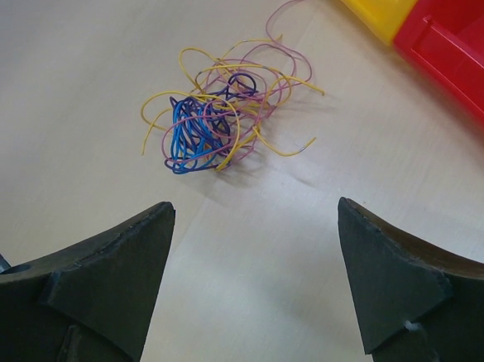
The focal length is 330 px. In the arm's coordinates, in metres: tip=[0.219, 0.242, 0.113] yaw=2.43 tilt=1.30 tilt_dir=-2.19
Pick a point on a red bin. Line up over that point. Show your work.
Red bin: pixel (472, 56)
Spot straight below the gripper: (303, 242)
Error right in the picture ≈ 0.116 m
Error up in the picture ≈ 0.087 m
Picture right, in the arm's axes = (cos(yaw), sin(yaw)) = (cos(2.43), sin(2.43)) = (-0.757, 0.653)
Picture up, in the arm's axes = (-sin(yaw), cos(yaw)) = (-0.653, -0.757)
Move = error right × picture right + error up × picture up = 0.116 × (-0.757, 0.653) + 0.087 × (-0.653, -0.757) = (-0.145, 0.010) m
Goal = tip + move = (0.219, 0.242) + (-0.145, 0.010) = (0.074, 0.252) m
Distance to move = √((-0.145)² + 0.010²) = 0.145 m
Lined up already (within 0.02 m)? 0.145 ≥ 0.02, so no
